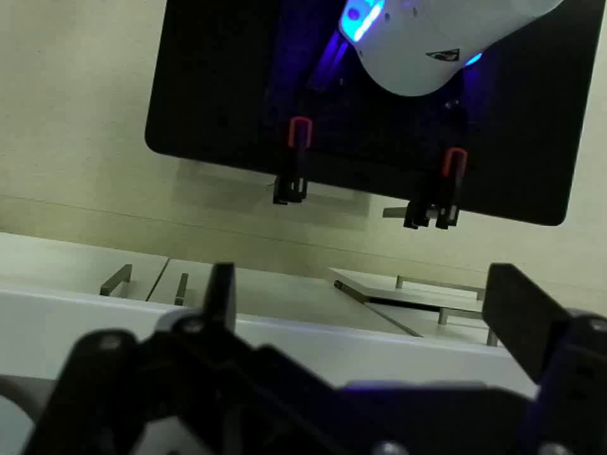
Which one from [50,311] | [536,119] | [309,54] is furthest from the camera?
[536,119]

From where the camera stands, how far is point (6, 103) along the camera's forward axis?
4.462 ft

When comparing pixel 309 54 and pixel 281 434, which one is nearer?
pixel 281 434

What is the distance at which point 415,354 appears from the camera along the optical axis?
66.7 centimetres

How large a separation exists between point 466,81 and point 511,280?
24.33 inches

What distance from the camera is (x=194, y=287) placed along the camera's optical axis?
94.3 cm

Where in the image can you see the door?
[47,261]

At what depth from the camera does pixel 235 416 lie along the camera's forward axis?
0.319ft

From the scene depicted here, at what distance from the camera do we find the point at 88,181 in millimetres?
1416

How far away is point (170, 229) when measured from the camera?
147.2 cm

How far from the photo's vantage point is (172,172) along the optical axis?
147.2 centimetres

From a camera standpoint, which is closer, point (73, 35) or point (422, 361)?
point (422, 361)

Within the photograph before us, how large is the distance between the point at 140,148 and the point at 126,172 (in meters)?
0.087

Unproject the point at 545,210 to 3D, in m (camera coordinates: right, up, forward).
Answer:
(0.370, 0.026, 0.741)

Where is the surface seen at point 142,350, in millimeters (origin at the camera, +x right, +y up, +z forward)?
(-39, -30, 111)

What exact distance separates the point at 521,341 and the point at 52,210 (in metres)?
1.508

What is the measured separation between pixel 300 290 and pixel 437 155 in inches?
23.00

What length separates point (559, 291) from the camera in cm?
178.0
